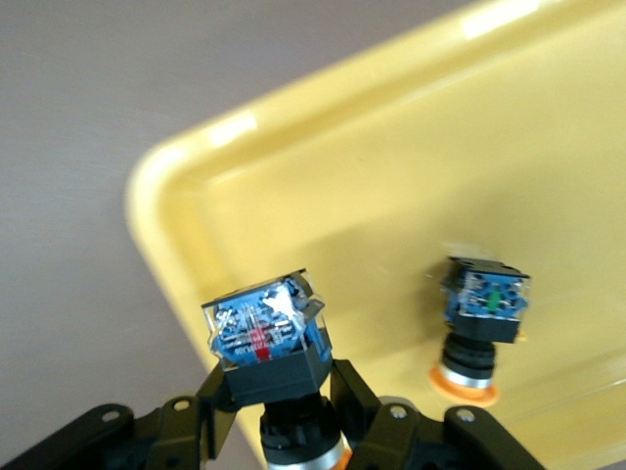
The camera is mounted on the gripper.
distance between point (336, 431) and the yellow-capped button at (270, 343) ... 1.6 inches
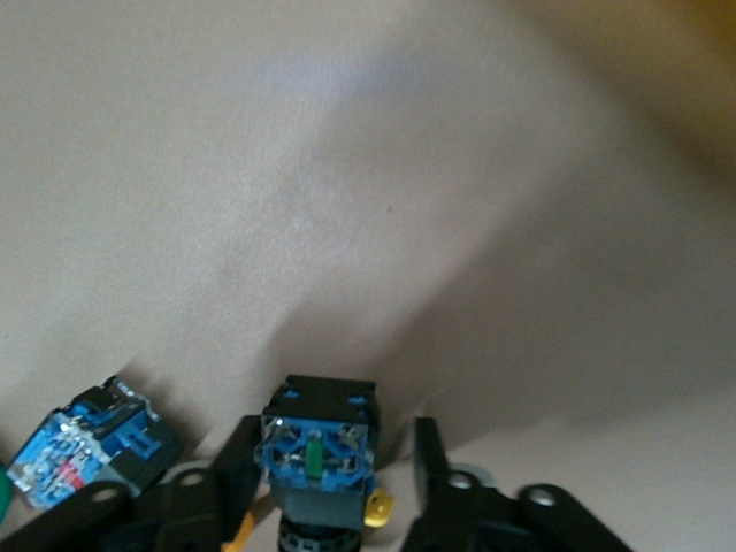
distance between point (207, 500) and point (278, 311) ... 2.5 inches
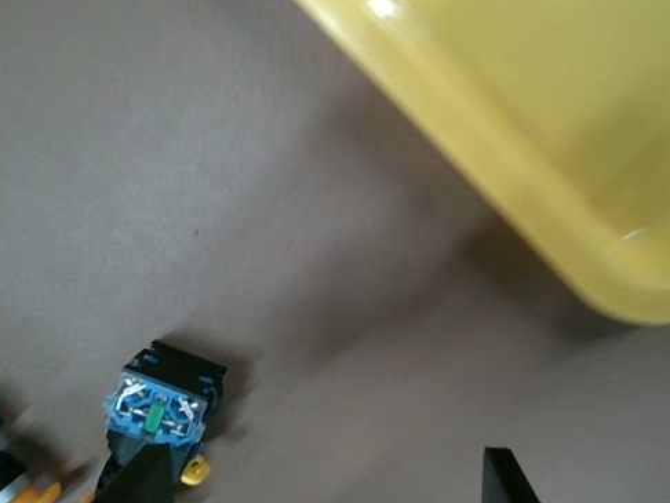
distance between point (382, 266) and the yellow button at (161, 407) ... 3.8 inches
